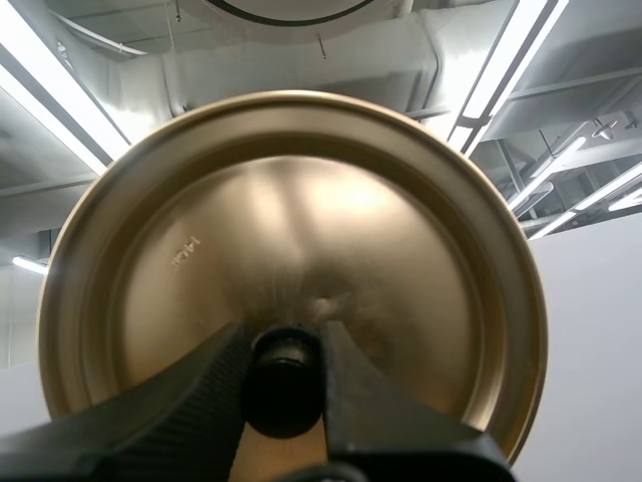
Operator: Tell me by how much the spot at pixel <255, 38> is farther from the camera than the spot at pixel <535, 399>. Give it in m.
Robot: 1.21
Operator: Work out how far the spot at pixel <96, 40> is from the camera's viewpoint. Give it in m.
Robot: 1.93
Operator: For this image, determine the depth of the spot at pixel <571, 205>. Give it in m.
Robot: 4.67
Operator: Can you tell me which is farther away, the spot at pixel <445, 116> or the spot at pixel <484, 55>?
Robot: spot at pixel <445, 116>
Operator: camera to the spot at pixel <194, 311> distance pls
Give it in m.
Robot: 0.15
